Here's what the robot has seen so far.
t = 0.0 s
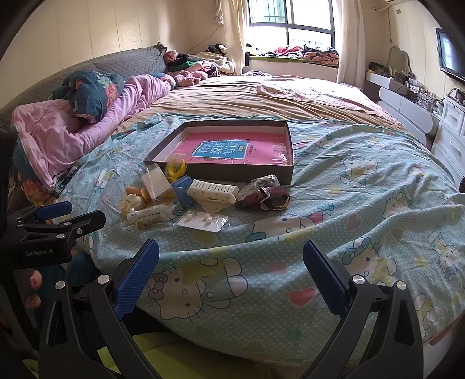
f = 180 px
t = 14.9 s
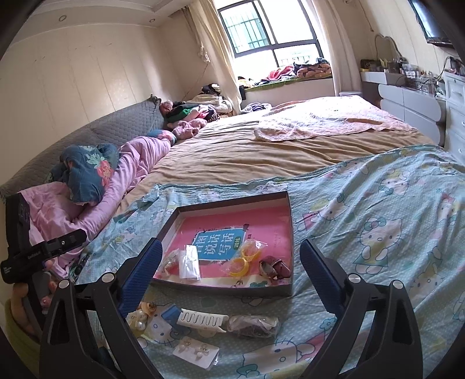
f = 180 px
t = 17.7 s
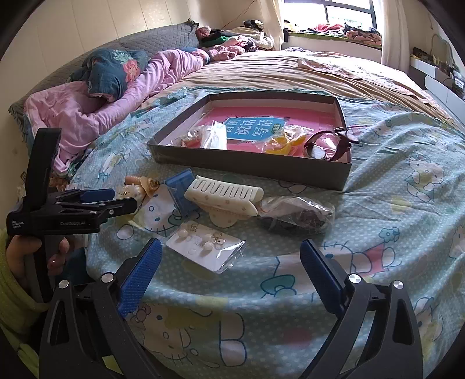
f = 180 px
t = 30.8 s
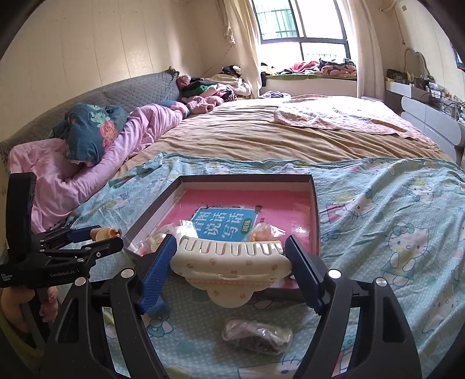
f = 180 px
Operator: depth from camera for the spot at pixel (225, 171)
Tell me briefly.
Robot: About 47.5 cm.
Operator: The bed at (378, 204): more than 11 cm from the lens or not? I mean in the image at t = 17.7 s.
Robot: Yep.
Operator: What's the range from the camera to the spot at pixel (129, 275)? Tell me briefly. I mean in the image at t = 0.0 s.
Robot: 7.0 cm, roughly.
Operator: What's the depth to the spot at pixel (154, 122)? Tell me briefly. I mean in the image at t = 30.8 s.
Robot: It's about 95.7 cm away.
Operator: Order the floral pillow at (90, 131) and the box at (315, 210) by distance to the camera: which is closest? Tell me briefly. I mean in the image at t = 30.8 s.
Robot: The box.
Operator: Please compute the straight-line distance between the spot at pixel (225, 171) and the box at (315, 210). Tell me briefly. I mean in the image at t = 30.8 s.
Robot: That's roughly 28.0 cm.
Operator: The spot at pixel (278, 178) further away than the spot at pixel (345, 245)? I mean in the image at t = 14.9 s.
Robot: Yep.
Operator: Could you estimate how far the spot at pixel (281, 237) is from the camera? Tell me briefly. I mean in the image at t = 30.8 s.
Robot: Close to 25.2 cm.
